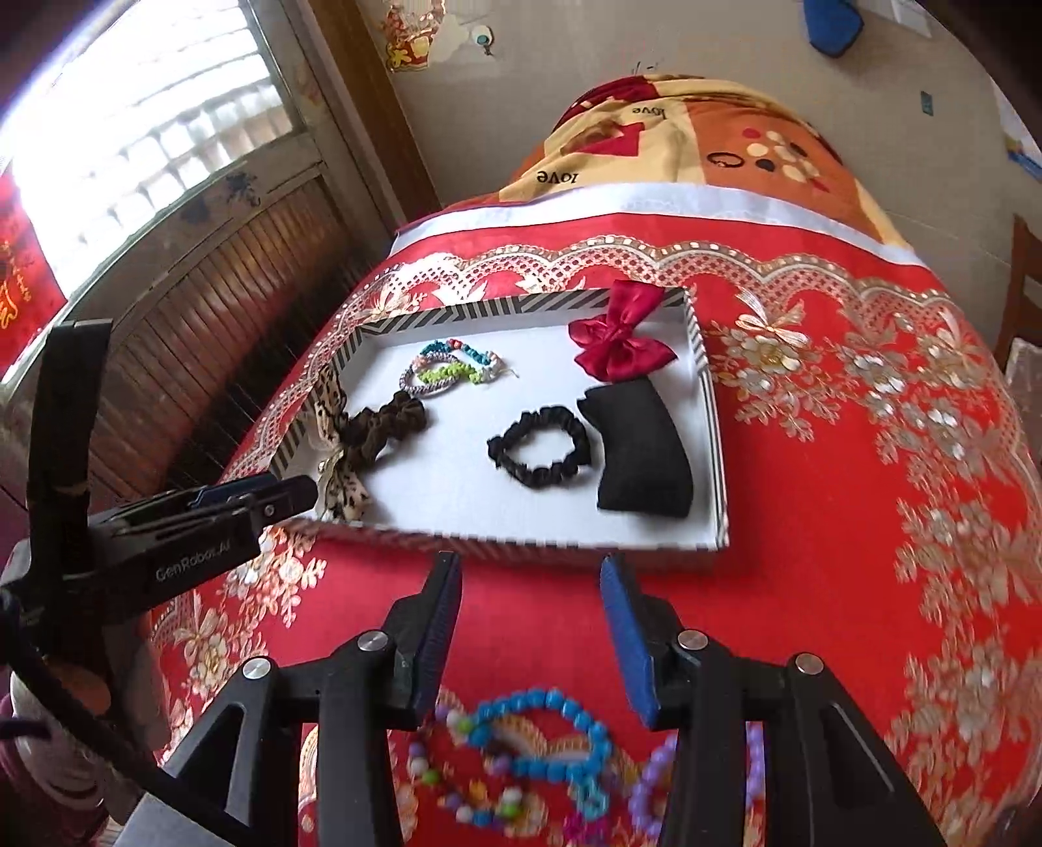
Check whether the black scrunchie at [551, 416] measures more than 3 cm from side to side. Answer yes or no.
yes
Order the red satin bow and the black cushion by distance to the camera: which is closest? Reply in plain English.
The black cushion is in front.
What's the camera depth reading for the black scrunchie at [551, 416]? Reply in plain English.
The black scrunchie at [551, 416] sits about 27.4 cm away.
